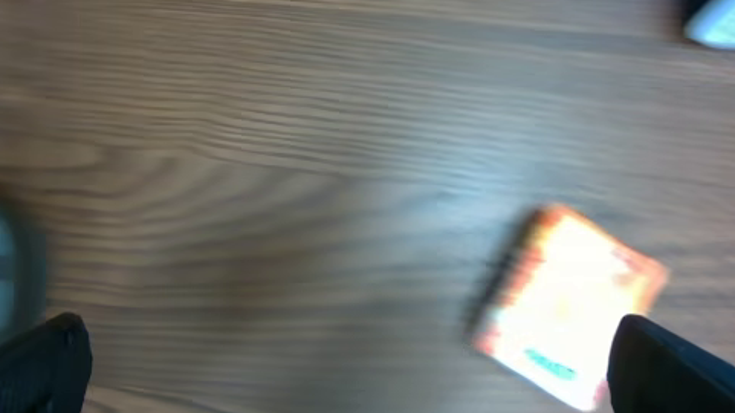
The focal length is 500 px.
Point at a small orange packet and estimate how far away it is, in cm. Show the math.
Position in the image: (581, 282)
Endpoints: (527, 376), (610, 237)
Size in pixels = sqrt((610 - 527)^2 + (376 - 237)^2) = 162 px
Actual size ≈ 7.0 cm
Depth = focal length * actual size / size in pixels = 500 * 7.0 / 162 = 21.6 cm
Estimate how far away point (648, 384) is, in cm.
7.5
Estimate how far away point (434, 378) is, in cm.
24.3
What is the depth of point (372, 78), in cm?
26.5
